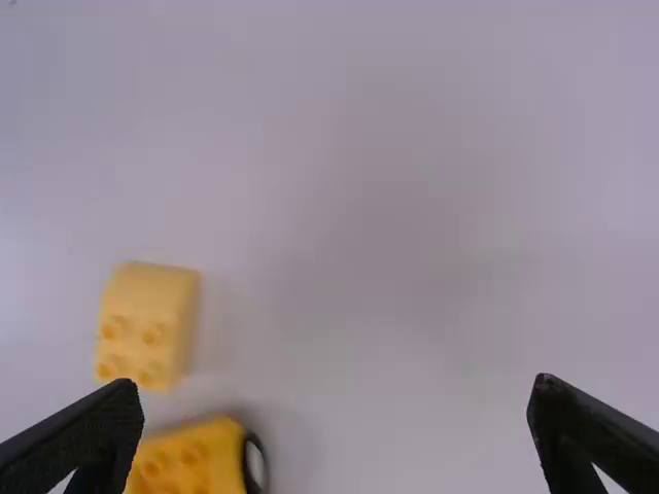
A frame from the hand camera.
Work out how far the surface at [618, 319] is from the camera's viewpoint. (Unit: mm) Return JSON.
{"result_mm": 171}
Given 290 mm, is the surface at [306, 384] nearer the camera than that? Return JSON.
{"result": true}
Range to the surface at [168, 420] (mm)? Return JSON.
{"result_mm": 180}
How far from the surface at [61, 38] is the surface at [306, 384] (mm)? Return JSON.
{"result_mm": 175}
